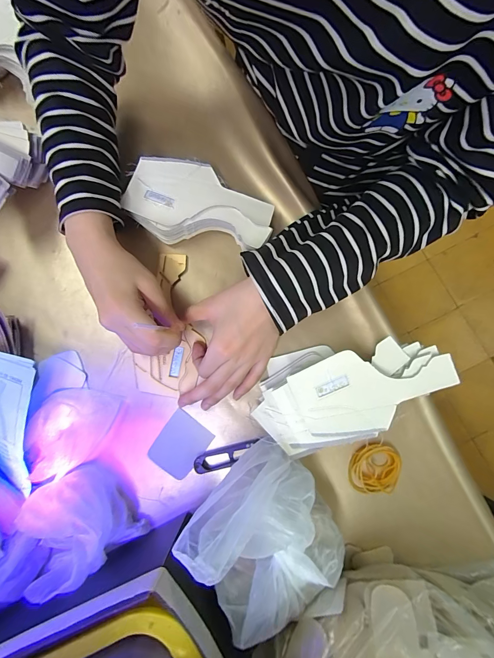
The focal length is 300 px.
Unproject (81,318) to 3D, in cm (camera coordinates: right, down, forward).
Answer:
(-19.7, -1.3, 35.8)

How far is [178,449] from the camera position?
13.09 inches

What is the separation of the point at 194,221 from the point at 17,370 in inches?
9.50

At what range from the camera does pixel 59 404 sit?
334 millimetres

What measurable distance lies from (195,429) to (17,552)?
0.678 feet

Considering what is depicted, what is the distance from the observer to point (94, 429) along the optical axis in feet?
1.06

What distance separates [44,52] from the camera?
0.916 feet

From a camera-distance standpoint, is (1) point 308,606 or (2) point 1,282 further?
(2) point 1,282

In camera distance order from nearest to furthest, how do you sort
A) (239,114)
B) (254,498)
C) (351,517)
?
(254,498)
(351,517)
(239,114)

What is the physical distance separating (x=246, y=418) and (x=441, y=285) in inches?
38.95

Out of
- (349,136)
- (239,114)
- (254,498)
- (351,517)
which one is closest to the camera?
(254,498)

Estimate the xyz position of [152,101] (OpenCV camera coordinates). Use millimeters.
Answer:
(-126, -304, 400)

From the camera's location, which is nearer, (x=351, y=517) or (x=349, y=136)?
(x=349, y=136)

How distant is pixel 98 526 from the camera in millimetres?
276

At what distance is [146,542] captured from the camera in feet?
1.02

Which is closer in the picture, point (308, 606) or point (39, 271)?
point (308, 606)

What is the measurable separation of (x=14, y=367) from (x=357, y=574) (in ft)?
1.27

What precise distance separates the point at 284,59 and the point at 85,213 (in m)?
0.23

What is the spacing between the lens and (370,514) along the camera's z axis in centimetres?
31.6

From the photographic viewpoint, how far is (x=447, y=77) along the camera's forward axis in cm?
21.2

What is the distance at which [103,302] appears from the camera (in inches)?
10.79

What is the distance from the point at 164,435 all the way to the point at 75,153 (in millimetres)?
302

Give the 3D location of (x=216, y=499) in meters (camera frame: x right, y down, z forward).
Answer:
(-0.027, 0.149, 0.262)
